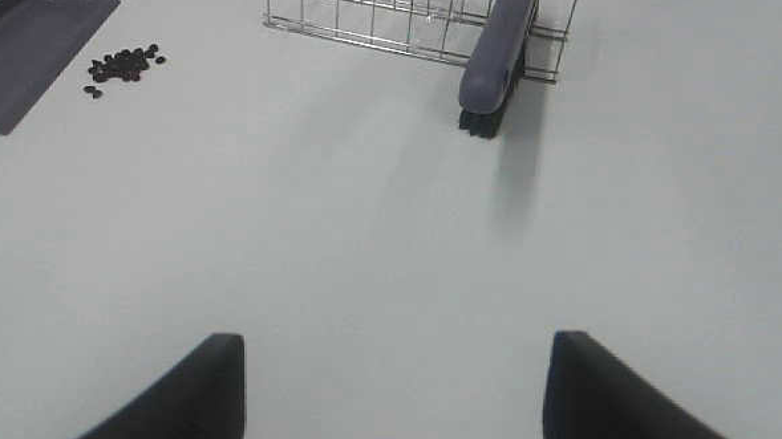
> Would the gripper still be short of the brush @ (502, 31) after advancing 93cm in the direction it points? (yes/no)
No.
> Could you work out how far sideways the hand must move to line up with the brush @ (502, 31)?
8.3cm right to line up with the brush @ (502, 31).
